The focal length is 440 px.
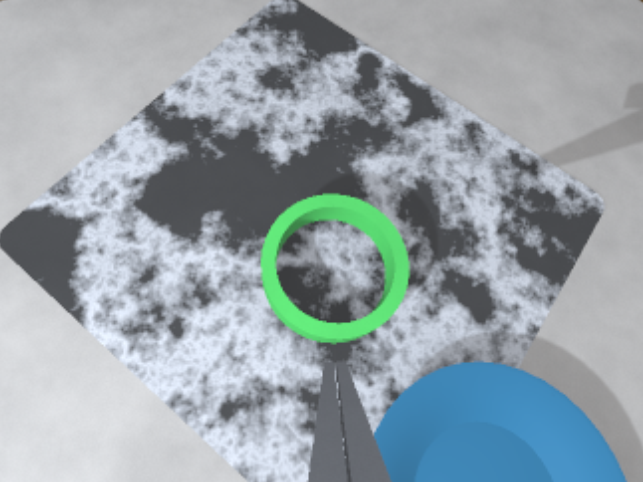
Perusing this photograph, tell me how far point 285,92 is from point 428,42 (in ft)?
0.458

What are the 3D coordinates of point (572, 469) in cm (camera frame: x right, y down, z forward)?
(14.4, 13.0, 27.0)

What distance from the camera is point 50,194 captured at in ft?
0.970

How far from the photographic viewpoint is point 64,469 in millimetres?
249

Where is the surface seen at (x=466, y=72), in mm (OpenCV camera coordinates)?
(124, -146, 370)

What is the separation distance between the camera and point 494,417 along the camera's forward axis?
278mm

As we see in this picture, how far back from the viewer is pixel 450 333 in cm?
29.7

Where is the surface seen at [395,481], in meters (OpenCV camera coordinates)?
(0.040, 0.132, 0.257)

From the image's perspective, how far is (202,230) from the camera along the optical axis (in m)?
0.300

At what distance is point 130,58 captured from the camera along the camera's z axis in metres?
0.339

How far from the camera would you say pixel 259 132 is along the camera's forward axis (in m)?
0.329

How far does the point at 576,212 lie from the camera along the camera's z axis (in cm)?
33.6

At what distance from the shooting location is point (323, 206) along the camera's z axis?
0.949ft
